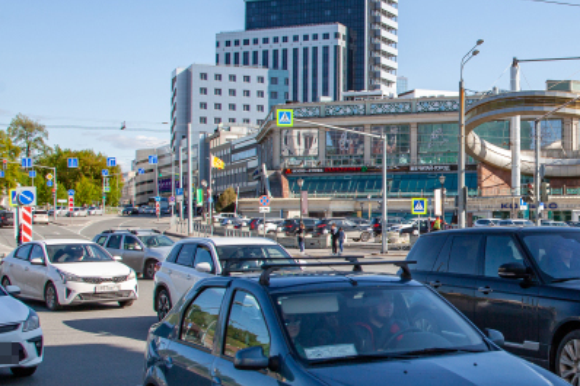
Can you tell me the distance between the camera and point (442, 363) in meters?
5.31

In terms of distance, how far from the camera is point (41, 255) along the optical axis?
1954 centimetres

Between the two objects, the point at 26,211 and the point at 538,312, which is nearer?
the point at 538,312

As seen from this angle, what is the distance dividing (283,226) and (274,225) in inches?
210

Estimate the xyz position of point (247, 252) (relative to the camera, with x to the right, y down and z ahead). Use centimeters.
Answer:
(-82, 115, 1576)

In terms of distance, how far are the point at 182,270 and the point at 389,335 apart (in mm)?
10235

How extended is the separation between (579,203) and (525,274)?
69.1 m

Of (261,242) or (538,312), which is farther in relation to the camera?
(261,242)

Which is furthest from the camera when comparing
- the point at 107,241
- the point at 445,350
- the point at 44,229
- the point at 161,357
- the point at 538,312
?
the point at 44,229

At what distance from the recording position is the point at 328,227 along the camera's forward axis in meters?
52.4

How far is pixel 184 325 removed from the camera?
6.78 meters

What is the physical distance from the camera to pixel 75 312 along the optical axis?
1847 cm

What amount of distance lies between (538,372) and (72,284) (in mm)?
14369

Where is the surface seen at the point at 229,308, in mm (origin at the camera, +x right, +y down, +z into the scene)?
(-452, 873, 6199)

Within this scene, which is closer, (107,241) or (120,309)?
(120,309)

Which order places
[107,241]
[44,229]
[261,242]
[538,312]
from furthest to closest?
[44,229], [107,241], [261,242], [538,312]

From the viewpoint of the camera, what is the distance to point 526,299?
9036 mm

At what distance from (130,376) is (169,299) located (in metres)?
5.33

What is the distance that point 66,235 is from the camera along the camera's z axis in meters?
57.6

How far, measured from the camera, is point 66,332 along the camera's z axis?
49.4 feet

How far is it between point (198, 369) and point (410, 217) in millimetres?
68168

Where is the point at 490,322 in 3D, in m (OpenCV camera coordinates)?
(2.39, 1.55, 9.52)

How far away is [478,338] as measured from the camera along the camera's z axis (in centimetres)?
593
